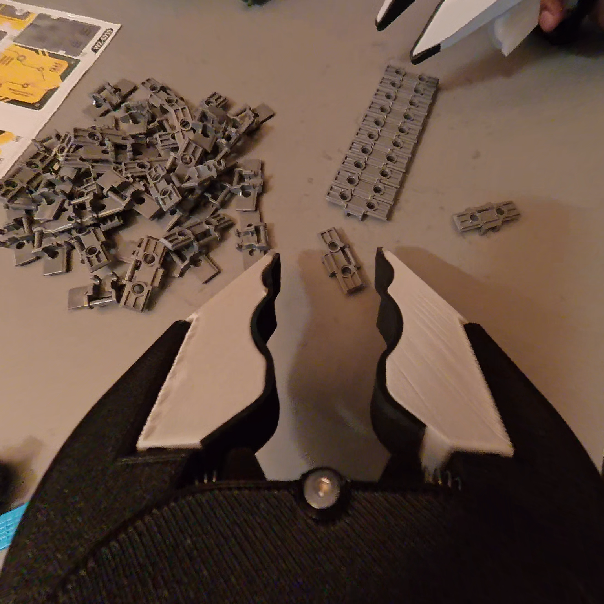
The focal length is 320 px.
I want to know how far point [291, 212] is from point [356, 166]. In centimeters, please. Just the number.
4.9
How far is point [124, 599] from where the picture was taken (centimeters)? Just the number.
4.5
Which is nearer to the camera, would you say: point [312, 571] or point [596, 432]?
point [312, 571]
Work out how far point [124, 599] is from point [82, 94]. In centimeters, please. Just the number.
28.1
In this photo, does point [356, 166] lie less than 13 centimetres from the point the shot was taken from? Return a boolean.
false
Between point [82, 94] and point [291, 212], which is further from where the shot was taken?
point [82, 94]
